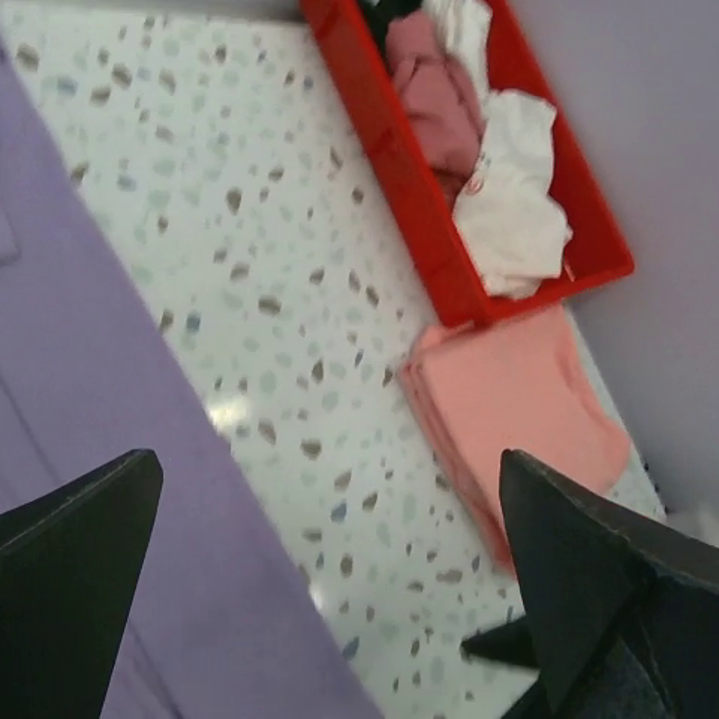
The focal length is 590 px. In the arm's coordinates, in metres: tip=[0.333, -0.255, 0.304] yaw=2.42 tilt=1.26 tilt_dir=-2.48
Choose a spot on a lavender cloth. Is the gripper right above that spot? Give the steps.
Lavender cloth: pixel (24, 367)
Going straight down, the gripper lands at: (119, 541)
Offset right in the image: about -0.076 m
Offset up in the image: about 0.108 m
Image right, in the arm's axes = (cos(yaw), sin(yaw)) = (cos(2.42), sin(2.42)) = (-0.751, 0.661)
Image up, in the arm's axes = (-sin(yaw), cos(yaw)) = (-0.661, -0.751)
Move = offset right * image right + offset up * image up = -0.076 * (-0.751, 0.661) + 0.108 * (-0.661, -0.751) = (-0.014, -0.131) m
New position = tip + move = (0.333, -0.255) + (-0.014, -0.131) = (0.319, -0.386) m
Length of the move = sqrt((-0.014)^2 + (-0.131)^2) = 0.132 m
Lined up (within 0.02 m)? 0.132 >= 0.02, so no
